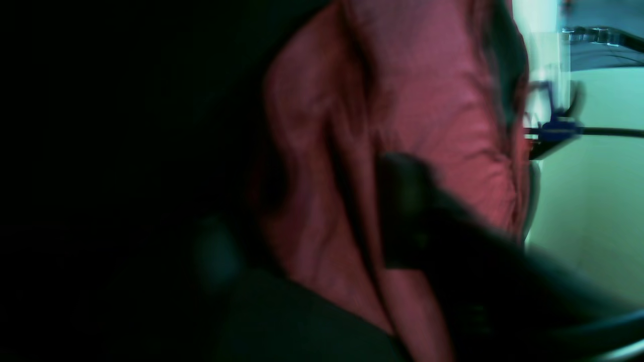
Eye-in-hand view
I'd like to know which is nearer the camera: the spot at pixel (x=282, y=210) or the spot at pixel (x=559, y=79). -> the spot at pixel (x=282, y=210)
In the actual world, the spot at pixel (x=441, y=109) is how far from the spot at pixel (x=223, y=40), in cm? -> roughly 20 centimeters
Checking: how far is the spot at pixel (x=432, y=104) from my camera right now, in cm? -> roughly 23 centimeters
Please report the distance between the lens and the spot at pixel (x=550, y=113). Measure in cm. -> roughly 56 centimeters
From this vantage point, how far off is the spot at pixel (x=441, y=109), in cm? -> roughly 25 centimeters
